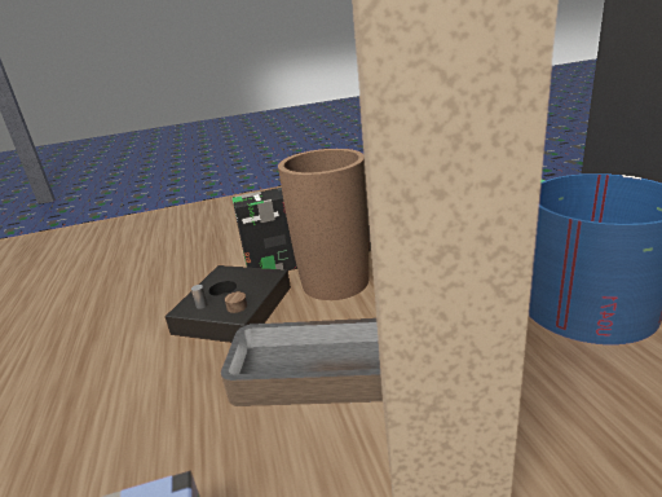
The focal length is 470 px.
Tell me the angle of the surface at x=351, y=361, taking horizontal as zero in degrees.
0
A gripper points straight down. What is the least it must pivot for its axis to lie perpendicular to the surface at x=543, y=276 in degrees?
90
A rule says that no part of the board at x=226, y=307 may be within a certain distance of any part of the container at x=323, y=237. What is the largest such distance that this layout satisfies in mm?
7
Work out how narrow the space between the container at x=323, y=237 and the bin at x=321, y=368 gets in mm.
46
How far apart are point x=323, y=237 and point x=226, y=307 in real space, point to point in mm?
75
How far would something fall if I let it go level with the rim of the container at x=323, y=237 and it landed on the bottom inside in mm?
86
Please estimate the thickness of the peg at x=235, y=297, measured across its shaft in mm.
13
